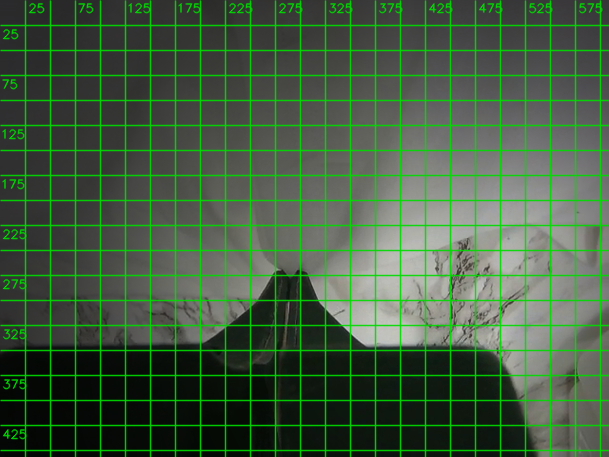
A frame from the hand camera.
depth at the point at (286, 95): 139 mm.
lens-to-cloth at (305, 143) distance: 150 mm.
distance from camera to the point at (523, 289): 204 mm.
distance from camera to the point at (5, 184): 156 mm.
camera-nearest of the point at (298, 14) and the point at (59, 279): The point at (298, 14).
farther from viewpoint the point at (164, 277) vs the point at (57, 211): The point at (164, 277).
